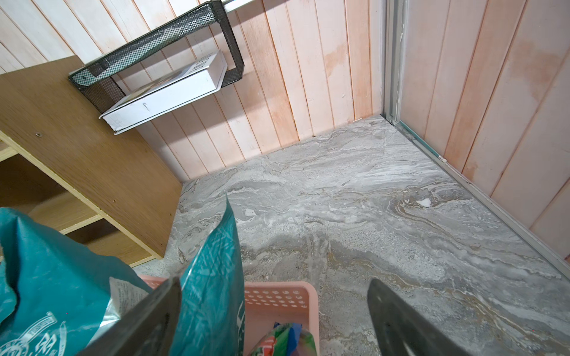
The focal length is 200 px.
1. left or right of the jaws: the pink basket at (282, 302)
Right
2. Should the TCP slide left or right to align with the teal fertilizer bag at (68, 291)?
Left
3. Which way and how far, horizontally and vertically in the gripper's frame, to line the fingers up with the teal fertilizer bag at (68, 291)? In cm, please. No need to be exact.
Left: 20 centimeters, then down: 9 centimeters
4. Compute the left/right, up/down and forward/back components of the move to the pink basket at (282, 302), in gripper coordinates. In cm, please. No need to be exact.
Right: 1 centimeter, then down: 20 centimeters, then forward: 12 centimeters
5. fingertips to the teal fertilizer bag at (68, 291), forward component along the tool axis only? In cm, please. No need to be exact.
6 centimeters
